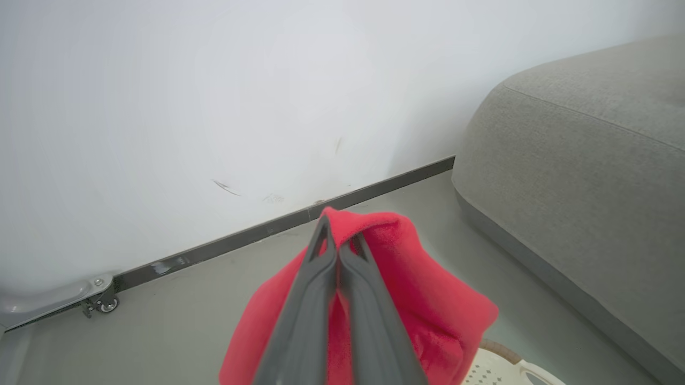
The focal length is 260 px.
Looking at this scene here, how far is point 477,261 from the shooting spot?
0.59 m

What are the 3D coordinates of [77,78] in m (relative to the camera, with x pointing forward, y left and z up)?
(0.377, 0.416, 0.199)

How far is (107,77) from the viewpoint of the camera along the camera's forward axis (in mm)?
391

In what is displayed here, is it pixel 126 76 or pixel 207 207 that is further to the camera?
pixel 207 207

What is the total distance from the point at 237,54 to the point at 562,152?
536 mm

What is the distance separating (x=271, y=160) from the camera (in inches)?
23.04

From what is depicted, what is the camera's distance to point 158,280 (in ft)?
2.05

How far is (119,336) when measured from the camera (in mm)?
526

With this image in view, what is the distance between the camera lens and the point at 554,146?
365 mm

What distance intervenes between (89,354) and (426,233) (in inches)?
30.97

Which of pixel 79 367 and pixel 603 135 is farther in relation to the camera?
pixel 79 367

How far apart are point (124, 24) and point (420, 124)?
0.62 metres

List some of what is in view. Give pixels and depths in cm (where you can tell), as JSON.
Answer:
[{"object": "dark baseboard", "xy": [278, 228], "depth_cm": 69.9}, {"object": "grey seat", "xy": [589, 160], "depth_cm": 33.0}, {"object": "clothing", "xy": [417, 300]}]

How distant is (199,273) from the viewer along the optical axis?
2.064ft

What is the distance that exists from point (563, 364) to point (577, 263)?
0.633ft

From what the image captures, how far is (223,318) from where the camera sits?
537 millimetres

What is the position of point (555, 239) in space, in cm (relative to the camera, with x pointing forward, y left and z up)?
(39.8, -33.3, -5.3)

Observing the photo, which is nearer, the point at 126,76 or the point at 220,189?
the point at 126,76
